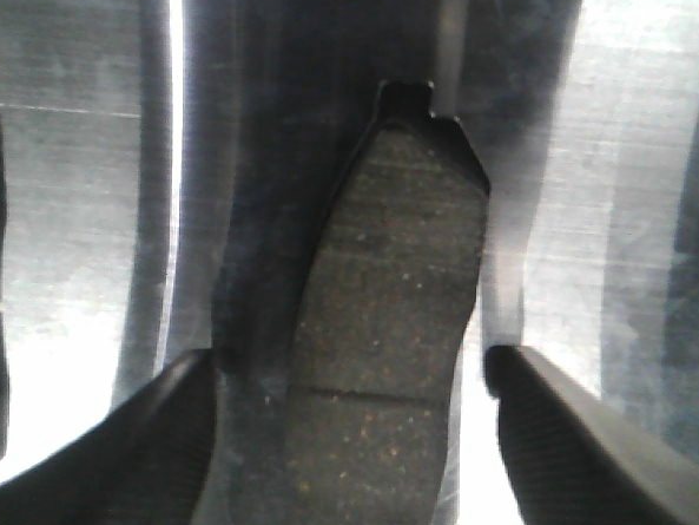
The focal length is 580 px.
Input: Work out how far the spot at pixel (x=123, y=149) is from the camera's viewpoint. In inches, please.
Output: Roughly 4.9 inches.
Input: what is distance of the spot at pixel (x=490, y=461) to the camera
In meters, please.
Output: Looks like 0.110 meters.
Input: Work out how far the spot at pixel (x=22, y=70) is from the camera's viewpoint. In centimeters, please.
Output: 12.0 centimeters, roughly.
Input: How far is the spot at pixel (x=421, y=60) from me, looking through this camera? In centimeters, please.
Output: I'd say 11.1 centimeters.
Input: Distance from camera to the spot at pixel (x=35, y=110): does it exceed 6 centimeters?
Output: Yes
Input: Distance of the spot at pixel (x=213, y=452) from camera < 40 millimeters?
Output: No
